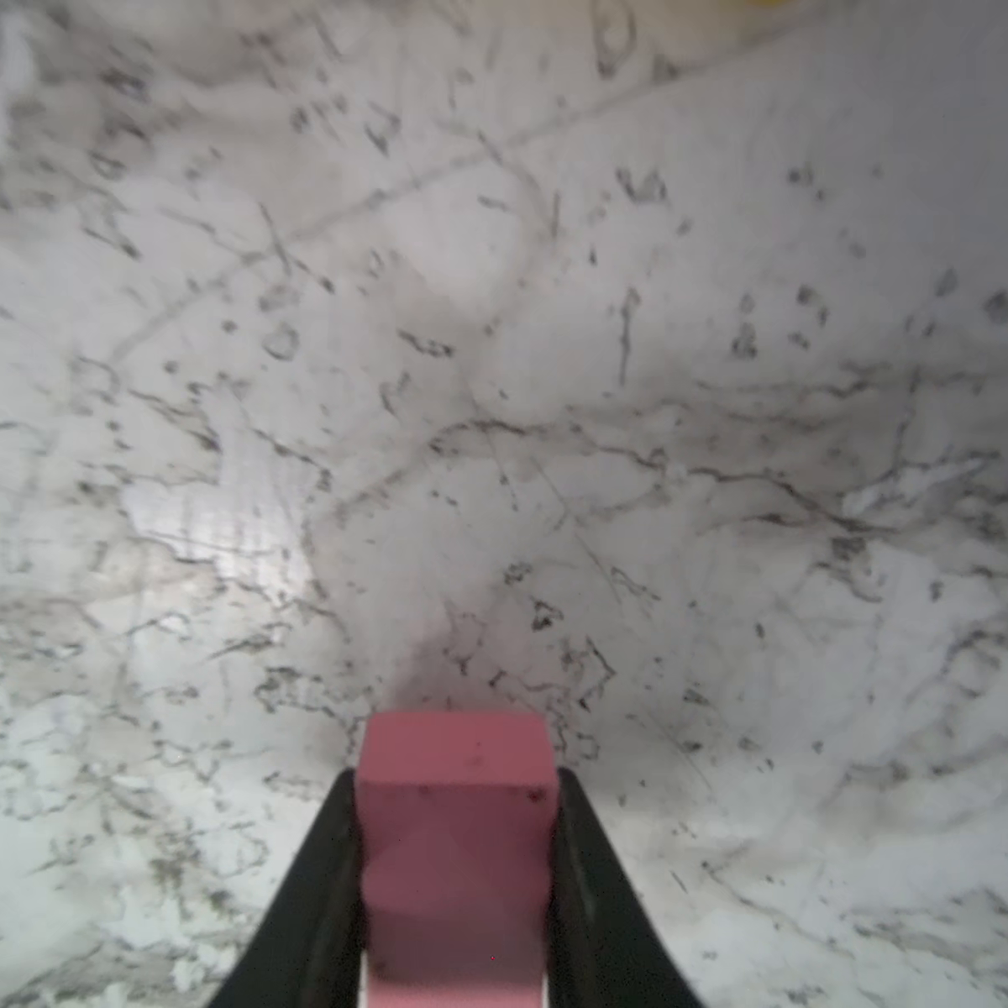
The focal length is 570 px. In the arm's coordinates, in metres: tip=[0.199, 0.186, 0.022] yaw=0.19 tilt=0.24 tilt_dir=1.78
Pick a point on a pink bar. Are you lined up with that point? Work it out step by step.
Pink bar: pixel (456, 785)
Spot straight below the gripper: (461, 813)
Error right in the picture ≈ -0.001 m
Error up in the picture ≈ 0.017 m
Picture right, in the arm's axes = (cos(yaw), sin(yaw)) = (cos(0.19), sin(0.19)) = (0.982, 0.189)
Picture up, in the arm's axes = (-sin(yaw), cos(yaw)) = (-0.189, 0.982)
Move = error right * picture right + error up * picture up = -0.001 * (0.982, 0.189) + 0.017 * (-0.189, 0.982) = (-0.004, 0.017) m
New position = tip + move = (0.199, 0.186) + (-0.004, 0.017) = (0.195, 0.203) m
Distance to move = sqrt((-0.004)^2 + 0.017^2) = 0.017 m
Lined up (within 0.02 m)? 0.017 < 0.02, so yes
